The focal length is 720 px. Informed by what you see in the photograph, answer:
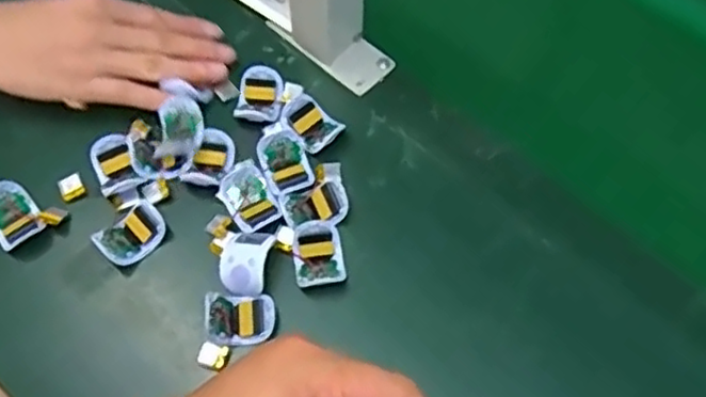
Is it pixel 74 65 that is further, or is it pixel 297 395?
pixel 74 65

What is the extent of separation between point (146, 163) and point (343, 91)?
14.6cm

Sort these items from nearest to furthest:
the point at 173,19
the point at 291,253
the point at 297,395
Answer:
the point at 297,395, the point at 291,253, the point at 173,19

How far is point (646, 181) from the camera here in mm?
682

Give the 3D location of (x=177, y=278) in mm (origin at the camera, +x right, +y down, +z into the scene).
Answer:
(-111, 50, 456)

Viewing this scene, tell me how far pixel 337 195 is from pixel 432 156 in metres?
0.074

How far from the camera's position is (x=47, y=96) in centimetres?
50.2

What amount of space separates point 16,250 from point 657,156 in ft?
1.803

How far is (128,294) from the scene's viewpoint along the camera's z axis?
0.455 metres

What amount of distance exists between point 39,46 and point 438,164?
276 millimetres

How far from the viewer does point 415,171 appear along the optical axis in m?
0.492

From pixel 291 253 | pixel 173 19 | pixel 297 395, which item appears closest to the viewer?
pixel 297 395

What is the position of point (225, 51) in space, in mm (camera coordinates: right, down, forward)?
(-92, -106, 522)

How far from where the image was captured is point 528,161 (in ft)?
1.631

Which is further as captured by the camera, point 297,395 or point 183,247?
point 183,247

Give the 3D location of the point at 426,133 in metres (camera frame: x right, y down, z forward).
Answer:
(0.051, -0.045, 0.504)

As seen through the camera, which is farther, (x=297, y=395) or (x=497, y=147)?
(x=497, y=147)

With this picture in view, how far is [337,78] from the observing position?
0.522m

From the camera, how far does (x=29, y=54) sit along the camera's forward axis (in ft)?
1.563

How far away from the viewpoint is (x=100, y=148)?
0.481 metres

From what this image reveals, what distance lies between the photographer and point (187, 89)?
0.495 metres

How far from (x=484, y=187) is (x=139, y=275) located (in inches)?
9.19

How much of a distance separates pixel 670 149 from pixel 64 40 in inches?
20.84
